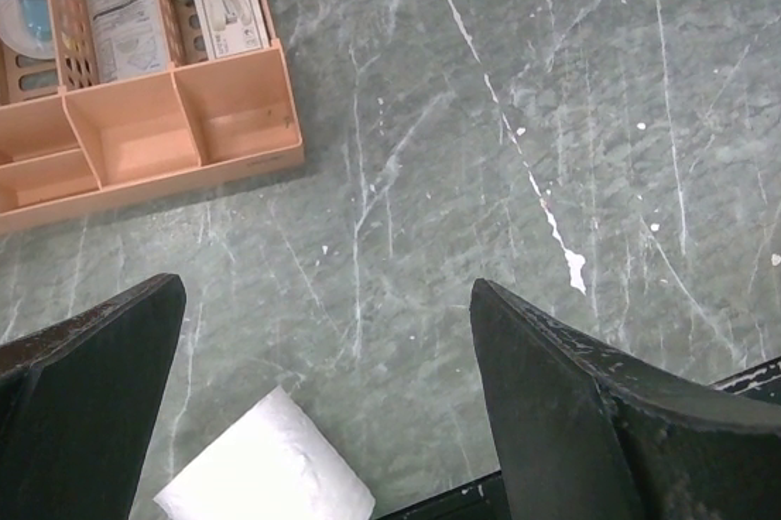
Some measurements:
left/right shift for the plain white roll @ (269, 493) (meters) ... 0.048 to the left
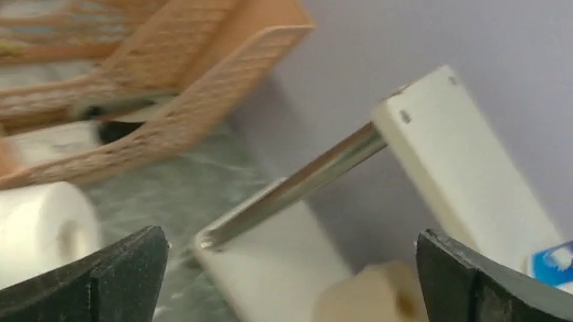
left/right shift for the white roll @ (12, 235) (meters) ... 0.213 to the left
